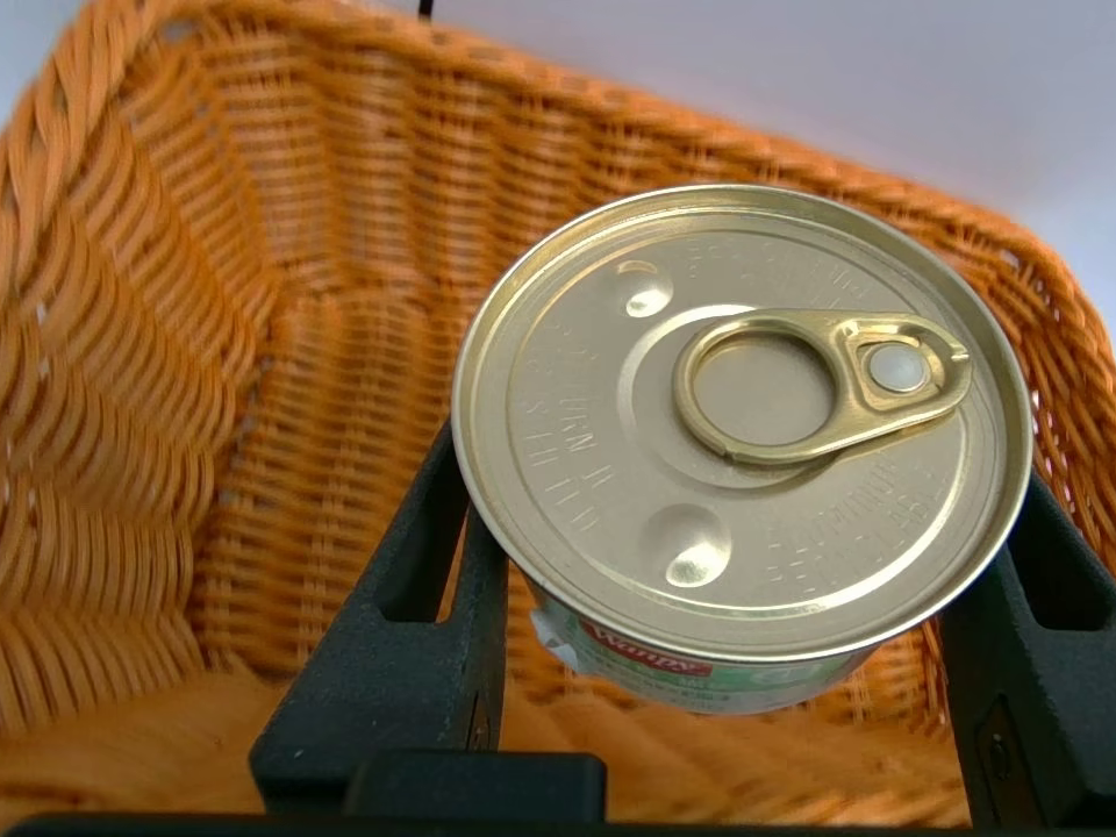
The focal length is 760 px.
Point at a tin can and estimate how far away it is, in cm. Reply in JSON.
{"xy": [742, 446], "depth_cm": 8.9}
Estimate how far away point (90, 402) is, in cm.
15.5
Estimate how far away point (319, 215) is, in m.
0.223
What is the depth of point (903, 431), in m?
0.093
